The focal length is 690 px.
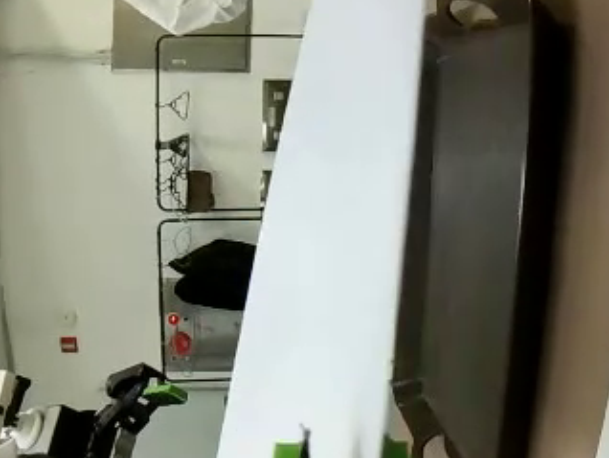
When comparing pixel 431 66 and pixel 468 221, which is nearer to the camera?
pixel 468 221

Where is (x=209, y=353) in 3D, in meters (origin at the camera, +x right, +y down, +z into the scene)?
(-0.668, 0.866, 4.763)

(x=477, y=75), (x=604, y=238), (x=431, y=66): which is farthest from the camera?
(x=431, y=66)

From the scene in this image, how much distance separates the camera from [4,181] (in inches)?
167.75

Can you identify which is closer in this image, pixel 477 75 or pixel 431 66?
pixel 477 75

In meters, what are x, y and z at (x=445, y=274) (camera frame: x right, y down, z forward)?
(0.128, 0.041, 0.618)

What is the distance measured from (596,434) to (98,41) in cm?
430.4

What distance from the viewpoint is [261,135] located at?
4399 millimetres

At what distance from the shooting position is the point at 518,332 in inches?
16.22

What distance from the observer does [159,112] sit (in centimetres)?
428.6

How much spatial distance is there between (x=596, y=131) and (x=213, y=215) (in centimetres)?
418.1

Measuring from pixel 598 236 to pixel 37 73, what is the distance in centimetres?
436.4

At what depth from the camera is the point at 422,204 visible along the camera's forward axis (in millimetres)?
686

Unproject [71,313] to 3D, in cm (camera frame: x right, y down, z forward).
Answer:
(-158.4, 55.5, 450.0)

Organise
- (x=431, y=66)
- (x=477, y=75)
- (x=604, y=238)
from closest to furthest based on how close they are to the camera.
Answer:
1. (x=604, y=238)
2. (x=477, y=75)
3. (x=431, y=66)

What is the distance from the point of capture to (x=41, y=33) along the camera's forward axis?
13.503ft

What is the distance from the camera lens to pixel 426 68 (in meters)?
0.66

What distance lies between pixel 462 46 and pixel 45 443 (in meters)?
0.51

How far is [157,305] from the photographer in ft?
14.99

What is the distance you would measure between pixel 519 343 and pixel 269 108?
159.59 inches

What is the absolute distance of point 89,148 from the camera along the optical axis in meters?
4.29

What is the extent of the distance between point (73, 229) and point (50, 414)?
158.01 inches
